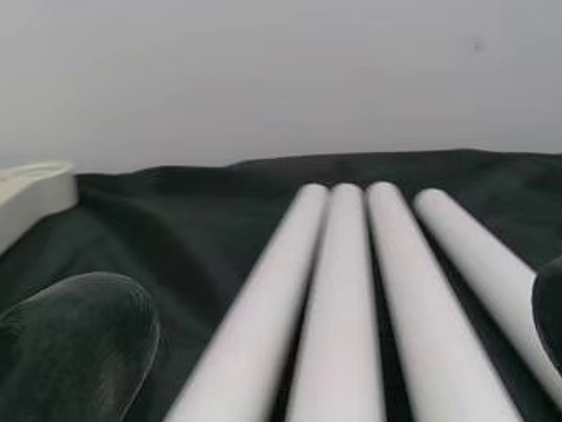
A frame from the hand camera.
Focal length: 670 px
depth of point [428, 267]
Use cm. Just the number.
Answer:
33.7
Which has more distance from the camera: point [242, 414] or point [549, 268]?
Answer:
point [242, 414]
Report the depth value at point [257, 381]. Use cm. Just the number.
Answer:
24.7
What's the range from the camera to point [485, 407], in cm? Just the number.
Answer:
19.4
